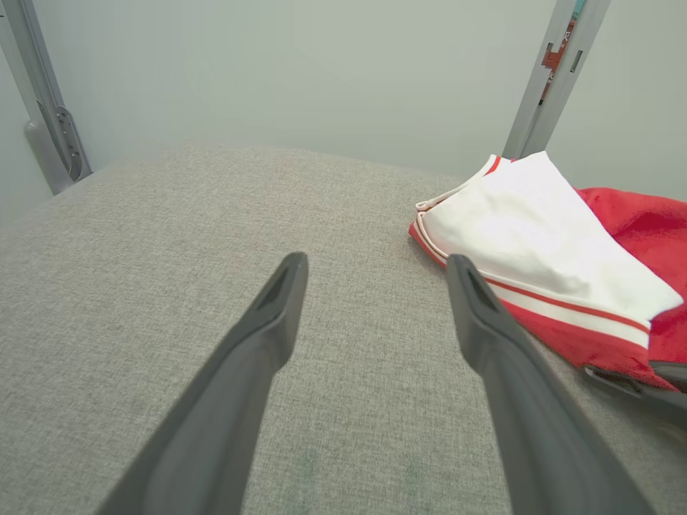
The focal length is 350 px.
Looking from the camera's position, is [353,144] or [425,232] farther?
[353,144]

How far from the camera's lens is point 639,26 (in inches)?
19.16

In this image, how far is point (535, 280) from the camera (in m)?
0.21

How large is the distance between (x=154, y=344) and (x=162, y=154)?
27.2 cm

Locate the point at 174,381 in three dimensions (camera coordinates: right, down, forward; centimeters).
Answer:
(-8.7, 6.4, 18.5)

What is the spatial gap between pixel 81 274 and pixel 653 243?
40.5cm

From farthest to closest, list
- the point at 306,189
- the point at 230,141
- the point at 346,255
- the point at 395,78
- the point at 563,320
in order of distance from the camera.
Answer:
the point at 395,78 > the point at 230,141 > the point at 306,189 > the point at 346,255 > the point at 563,320

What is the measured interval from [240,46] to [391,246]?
0.58 m

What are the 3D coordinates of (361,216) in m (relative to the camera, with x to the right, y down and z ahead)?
(0.016, -0.037, 0.305)

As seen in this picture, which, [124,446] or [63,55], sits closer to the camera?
[124,446]

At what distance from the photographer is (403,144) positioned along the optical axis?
0.69 meters

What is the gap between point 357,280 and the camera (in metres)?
0.24

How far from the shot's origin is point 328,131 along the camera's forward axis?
0.71 meters

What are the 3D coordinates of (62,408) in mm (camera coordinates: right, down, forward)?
(-137, 74, 174)

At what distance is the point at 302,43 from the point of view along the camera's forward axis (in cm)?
61.6

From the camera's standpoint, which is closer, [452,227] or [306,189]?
[452,227]

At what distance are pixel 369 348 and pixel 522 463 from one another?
0.484ft

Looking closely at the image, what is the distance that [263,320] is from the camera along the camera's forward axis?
7.9cm

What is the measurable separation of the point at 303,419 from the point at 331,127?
0.63 metres

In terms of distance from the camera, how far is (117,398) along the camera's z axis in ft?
0.58

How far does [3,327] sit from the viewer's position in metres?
0.21

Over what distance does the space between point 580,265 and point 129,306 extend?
0.28 metres

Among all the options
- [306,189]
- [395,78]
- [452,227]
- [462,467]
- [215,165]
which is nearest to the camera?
[462,467]
